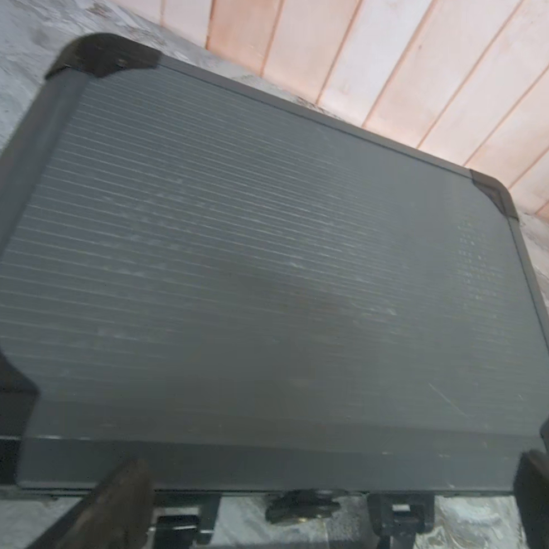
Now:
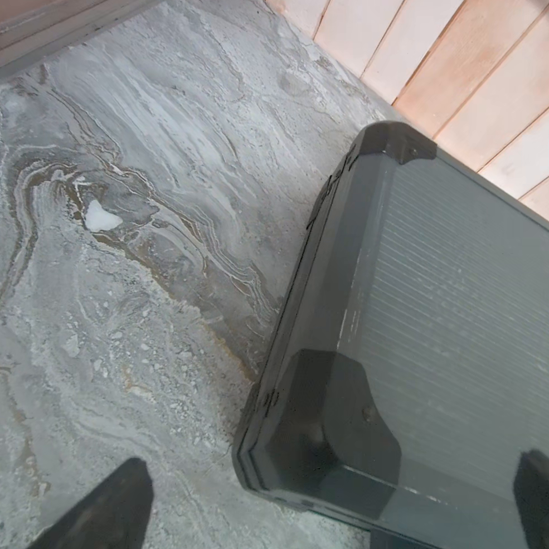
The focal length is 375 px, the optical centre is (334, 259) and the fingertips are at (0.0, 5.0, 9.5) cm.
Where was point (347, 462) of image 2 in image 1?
out of view
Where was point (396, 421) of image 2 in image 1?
[38, 363]
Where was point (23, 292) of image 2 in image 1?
out of view
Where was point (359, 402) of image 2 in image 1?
out of view
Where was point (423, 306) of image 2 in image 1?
[109, 227]
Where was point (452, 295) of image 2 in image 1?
[161, 208]
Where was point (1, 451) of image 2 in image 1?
out of view
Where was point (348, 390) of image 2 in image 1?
out of view
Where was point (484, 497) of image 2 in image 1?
[175, 418]
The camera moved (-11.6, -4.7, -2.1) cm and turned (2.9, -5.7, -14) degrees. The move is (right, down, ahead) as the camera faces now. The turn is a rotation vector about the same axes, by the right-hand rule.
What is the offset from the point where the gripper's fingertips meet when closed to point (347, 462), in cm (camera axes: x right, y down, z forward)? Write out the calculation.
Same point in image 1: out of view, so can't triangulate
Estimated depth ≈ 13.7 cm
Right of the camera ≈ 0.5 cm
Down from the camera ≈ 7.0 cm
From the fingertips = (right, down, depth) - fingertips = (0.5, 7.0, 13.7) - (0.0, 5.0, 9.5) = (0.5, 2.0, 4.2) cm
Between the fingers? no
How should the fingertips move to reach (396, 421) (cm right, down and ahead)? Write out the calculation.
Same point in image 1: (38, 363)
Lens distortion: small
Corrected for the turn = (38, 363) rotated by (-2.9, 5.7, 14) degrees = (74, 309)
Disparity in x = 74 - 396 = -322 px
Pixels from centre = 74 - 334 = -260 px
Depth = (focal length * move right - pixels from centre * move ahead) / disparity = (375 * (-11.6) - (-260) * (-2.1)) / (-322) = (-4350 - 546) / (-322) = -4896 / (-322) = 15.2 cm
Right of the camera ≈ 2.5 cm
Down from the camera ≈ 6.2 cm
From the fingertips = (right, down, depth) - fingertips = (2.5, 6.2, 15.2) - (0.0, 5.0, 9.5) = (2.5, 1.2, 5.7) cm
Between the fingers? no
